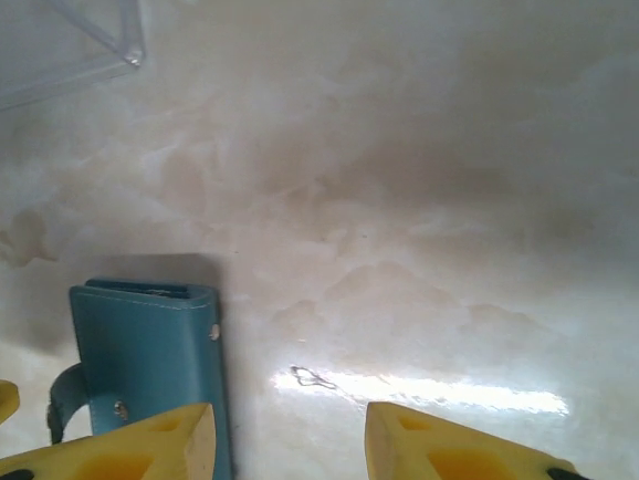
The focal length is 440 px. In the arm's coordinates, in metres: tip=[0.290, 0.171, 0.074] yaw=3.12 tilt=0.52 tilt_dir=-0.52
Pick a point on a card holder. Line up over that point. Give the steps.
Card holder: pixel (149, 366)
Spot straight below the gripper: (372, 326)
Gap right in the image ≈ -0.082 m
Gap up in the image ≈ -0.023 m
Image right, in the arm's axes = (cos(yaw), sin(yaw)) = (cos(3.12), sin(3.12)) = (-1.000, 0.022)
Image up, in the arm's axes = (-sin(yaw), cos(yaw)) = (-0.022, -1.000)
Move = gap right · image right + gap up · image up = -0.082 · (-1.000, 0.022) + (-0.023) · (-0.022, -1.000) = (0.083, 0.021) m
New position = tip + move = (0.290, 0.171) + (0.083, 0.021) = (0.373, 0.192) m
Length of the move = √(0.083² + 0.021²) = 0.086 m
Lined up already (within 0.02 m)? 0.086 ≥ 0.02, so no
